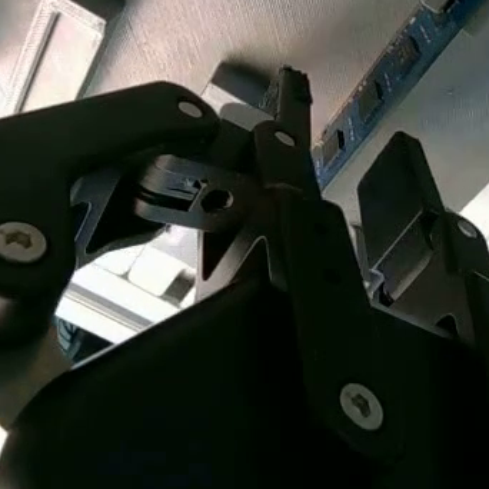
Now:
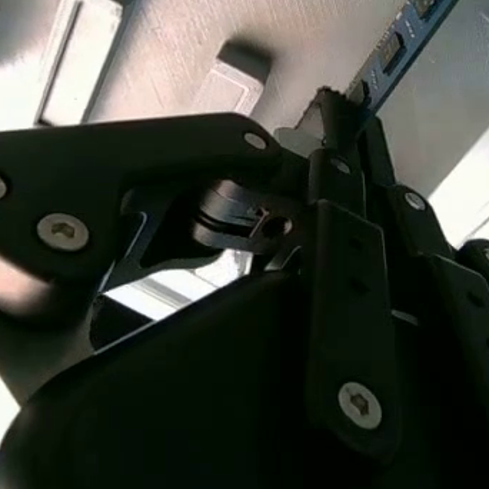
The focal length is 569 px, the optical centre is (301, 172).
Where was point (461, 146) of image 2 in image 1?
[473, 185]
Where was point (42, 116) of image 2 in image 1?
hidden
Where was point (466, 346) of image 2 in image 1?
on the gripper
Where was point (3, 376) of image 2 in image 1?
on the gripper
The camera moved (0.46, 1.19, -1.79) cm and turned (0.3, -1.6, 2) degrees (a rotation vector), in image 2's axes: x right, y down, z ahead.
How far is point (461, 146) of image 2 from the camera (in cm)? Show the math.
Match in image 1: (473, 185)
Lens distortion: small
Corrected for the turn = (473, 185) rotated by (-0.3, 1.6, -2) degrees = (491, 182)
Parallax in y = 182 − 146 = 36 px
Pixels from centre = 182 − 172 = 10 px
Depth = (focal length × move down − pixels from centre × move ahead) / parallax = (569 × 1.19 − 10 × (-1.79)) / 36 = (677.11 − (-17.9)) / 36 = 695.01 / 36 = 19.3 cm
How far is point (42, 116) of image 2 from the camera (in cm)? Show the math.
Match in image 1: hidden, so can't triangulate
Depth by eye ≈ 18.9 cm
